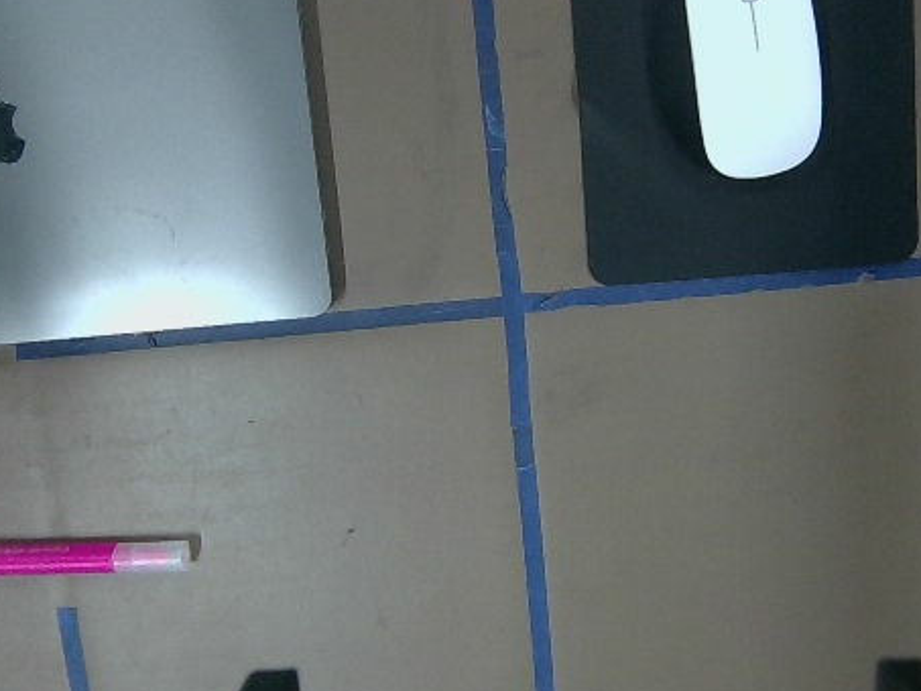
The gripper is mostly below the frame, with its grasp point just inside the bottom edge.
Aligning the claw with the mouse at column 753, row 55 in the gripper's own frame takes 98 millimetres right and 160 millimetres up.
The mouse at column 753, row 55 lies ahead of the gripper tips, along the gripper axis, by 296 millimetres.
